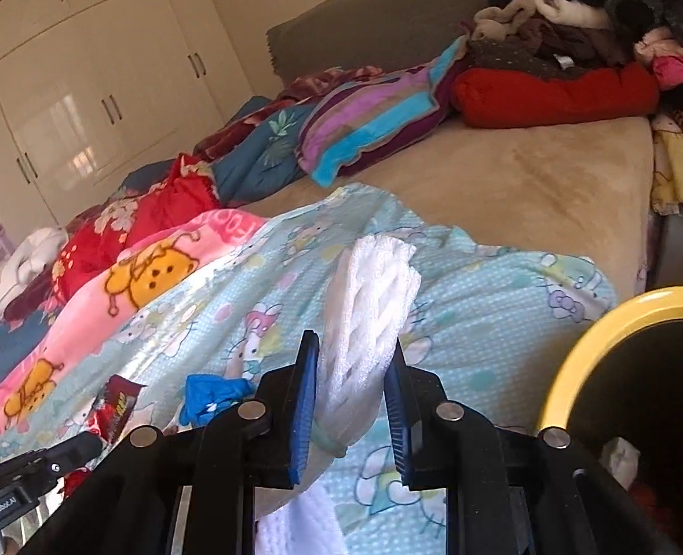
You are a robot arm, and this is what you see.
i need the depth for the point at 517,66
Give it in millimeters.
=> approximately 637 mm
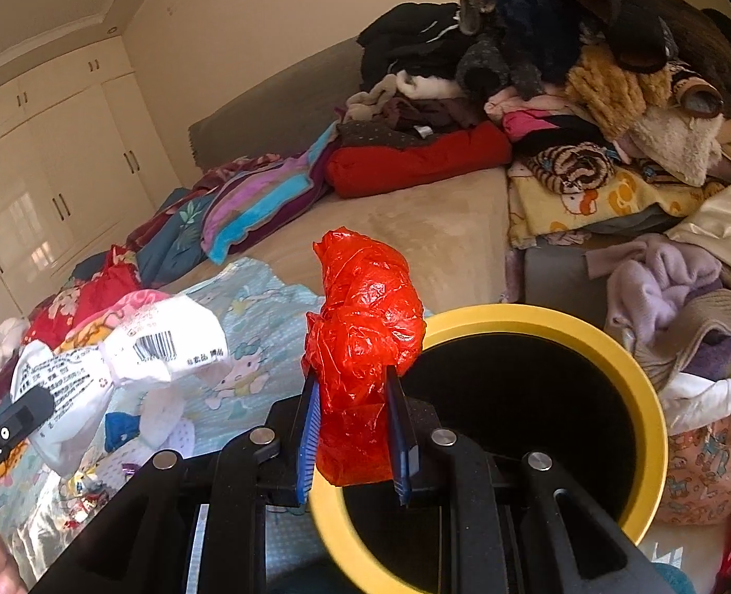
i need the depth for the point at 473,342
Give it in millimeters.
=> approximately 297 mm
